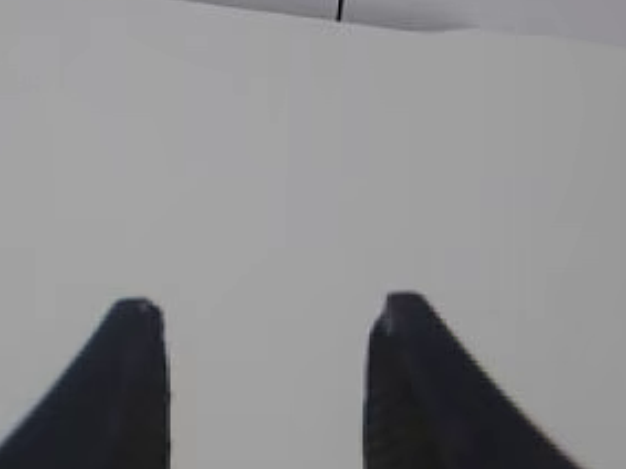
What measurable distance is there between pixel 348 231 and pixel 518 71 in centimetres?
25.4

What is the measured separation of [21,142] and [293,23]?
0.881ft

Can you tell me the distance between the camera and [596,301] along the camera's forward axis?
61.6cm

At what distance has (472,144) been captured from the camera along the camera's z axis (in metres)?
0.734

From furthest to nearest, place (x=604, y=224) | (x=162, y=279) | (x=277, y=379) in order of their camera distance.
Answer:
1. (x=604, y=224)
2. (x=162, y=279)
3. (x=277, y=379)

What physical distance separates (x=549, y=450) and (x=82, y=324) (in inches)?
19.49

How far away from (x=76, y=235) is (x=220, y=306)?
0.329 ft

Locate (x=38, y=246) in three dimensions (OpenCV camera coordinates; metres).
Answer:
(-0.154, 0.007, 0.611)

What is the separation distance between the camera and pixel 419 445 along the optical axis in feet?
0.302

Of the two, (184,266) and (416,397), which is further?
(184,266)

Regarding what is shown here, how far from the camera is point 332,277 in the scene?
0.612 metres

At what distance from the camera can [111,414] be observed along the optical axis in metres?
0.092

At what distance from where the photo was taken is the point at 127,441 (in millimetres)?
93

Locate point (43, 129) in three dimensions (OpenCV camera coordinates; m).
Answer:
(-0.178, -0.069, 0.708)

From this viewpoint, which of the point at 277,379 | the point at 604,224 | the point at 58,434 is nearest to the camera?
the point at 58,434

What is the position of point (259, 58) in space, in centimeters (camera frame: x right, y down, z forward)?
(-4.0, -13.3, 81.1)

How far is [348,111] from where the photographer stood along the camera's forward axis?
2.486ft

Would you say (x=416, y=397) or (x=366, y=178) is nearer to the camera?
(x=416, y=397)

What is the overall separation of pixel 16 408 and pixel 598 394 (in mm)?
282

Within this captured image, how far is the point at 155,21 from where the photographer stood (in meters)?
0.848

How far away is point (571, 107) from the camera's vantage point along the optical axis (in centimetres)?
78.7

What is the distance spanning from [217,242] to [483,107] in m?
0.250

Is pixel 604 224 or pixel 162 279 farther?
pixel 604 224
